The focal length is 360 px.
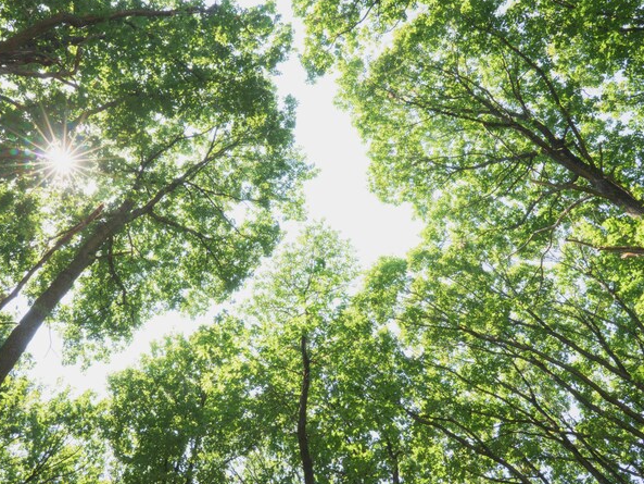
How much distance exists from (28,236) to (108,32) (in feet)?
19.3

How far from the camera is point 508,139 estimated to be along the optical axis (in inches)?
474

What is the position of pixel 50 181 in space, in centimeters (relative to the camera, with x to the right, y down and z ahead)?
(-825, -184, 1070)

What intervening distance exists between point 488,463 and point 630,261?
658 centimetres

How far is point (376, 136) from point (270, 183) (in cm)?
473

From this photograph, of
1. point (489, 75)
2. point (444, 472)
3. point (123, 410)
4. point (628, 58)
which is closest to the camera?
point (628, 58)

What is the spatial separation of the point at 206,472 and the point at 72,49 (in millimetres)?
13541

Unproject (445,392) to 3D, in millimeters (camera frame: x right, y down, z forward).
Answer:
(3898, 4735, 11356)

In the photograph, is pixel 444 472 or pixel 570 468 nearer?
pixel 444 472

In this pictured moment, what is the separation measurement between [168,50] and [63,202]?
6.79m

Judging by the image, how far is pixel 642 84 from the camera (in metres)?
11.2

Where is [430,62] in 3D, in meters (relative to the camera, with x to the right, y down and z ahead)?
(3.50, -5.78, 11.73)

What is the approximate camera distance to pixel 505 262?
45.3 feet

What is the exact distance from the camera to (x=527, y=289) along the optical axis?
42.9 ft

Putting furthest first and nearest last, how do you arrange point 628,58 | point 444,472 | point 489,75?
point 489,75 → point 444,472 → point 628,58

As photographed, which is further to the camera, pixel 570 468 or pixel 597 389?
pixel 570 468

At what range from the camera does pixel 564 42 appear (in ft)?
30.9

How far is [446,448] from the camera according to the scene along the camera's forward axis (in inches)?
473

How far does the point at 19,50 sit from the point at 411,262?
12.7 metres

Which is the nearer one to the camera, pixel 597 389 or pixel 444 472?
pixel 597 389

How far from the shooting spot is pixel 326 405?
11.8 meters

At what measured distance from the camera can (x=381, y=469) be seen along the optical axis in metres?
9.69

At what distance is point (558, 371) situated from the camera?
44.2 ft
